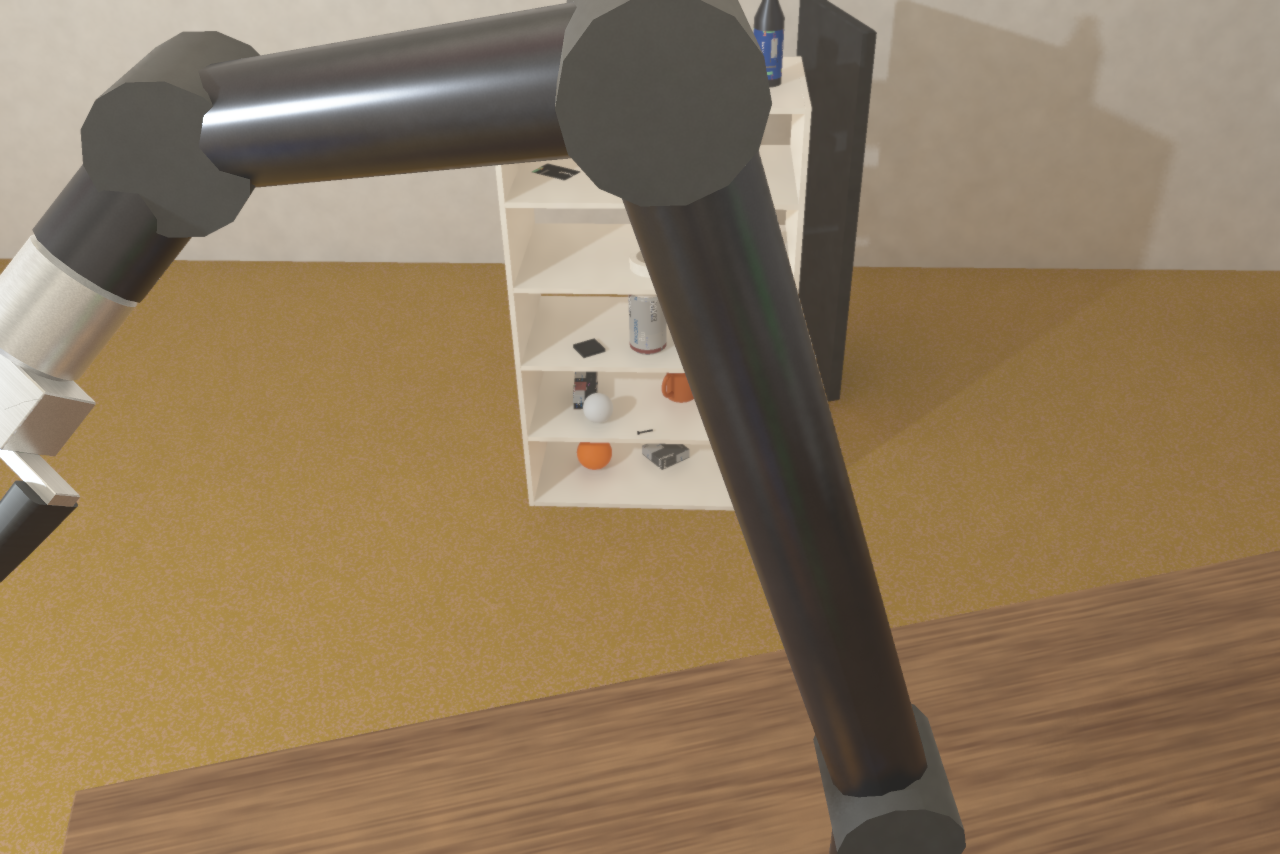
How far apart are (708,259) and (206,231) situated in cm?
21.2

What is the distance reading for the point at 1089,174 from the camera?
323.0 cm

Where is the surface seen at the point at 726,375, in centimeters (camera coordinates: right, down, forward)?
(3.1, -1.8, 38.7)

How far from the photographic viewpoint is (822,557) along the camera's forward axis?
0.437m

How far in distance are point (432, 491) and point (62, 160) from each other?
6.114ft

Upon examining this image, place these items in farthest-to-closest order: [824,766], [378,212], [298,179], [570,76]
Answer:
[378,212]
[824,766]
[298,179]
[570,76]

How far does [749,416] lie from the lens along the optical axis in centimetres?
39.6

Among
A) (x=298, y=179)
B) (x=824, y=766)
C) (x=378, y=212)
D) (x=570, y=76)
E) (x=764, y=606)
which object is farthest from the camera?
(x=378, y=212)

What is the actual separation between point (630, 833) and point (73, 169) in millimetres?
3408

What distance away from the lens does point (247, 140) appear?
1.324 feet

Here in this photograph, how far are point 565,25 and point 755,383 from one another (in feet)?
0.446

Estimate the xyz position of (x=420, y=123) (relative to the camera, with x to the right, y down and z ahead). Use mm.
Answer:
(-74, -102, 367)

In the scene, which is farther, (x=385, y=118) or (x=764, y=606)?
(x=764, y=606)

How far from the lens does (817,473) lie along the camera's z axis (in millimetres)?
416

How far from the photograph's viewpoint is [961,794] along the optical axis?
0.743 metres

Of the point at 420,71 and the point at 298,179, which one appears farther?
the point at 298,179

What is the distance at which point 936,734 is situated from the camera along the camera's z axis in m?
0.785

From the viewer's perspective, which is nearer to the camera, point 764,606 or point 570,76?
point 570,76

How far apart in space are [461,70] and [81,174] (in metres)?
0.181

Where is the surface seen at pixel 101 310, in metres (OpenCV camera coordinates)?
(-0.217, -0.047, 0.439)

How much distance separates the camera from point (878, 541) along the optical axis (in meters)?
2.366

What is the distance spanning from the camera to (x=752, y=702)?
2.666 ft

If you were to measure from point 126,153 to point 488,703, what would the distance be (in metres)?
1.717
